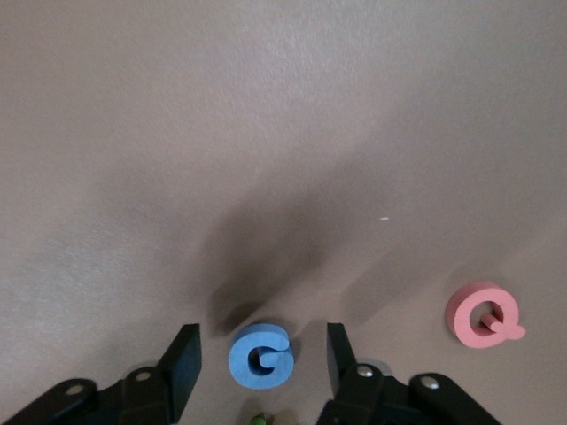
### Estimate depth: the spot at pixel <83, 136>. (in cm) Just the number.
14.9

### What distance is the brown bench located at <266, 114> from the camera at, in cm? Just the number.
15.1

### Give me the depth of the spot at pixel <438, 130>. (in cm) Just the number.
15.6

